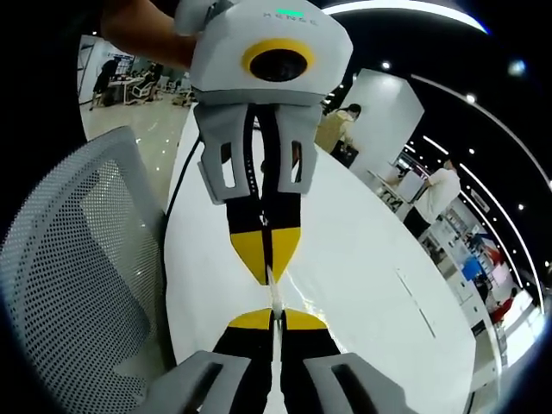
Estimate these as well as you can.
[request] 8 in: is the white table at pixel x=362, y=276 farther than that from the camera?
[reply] Yes.
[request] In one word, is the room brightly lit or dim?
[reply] Bright
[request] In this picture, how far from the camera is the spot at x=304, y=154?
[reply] 4.4 in.
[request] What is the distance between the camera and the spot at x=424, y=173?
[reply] 136.4 in.
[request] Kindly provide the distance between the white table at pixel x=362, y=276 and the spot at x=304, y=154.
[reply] I get 14.6 in.
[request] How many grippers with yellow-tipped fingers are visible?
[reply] Two grippers
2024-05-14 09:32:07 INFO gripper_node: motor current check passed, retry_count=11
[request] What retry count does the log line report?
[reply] 11 retries
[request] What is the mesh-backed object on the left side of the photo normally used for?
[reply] It is normally used for sitting on.
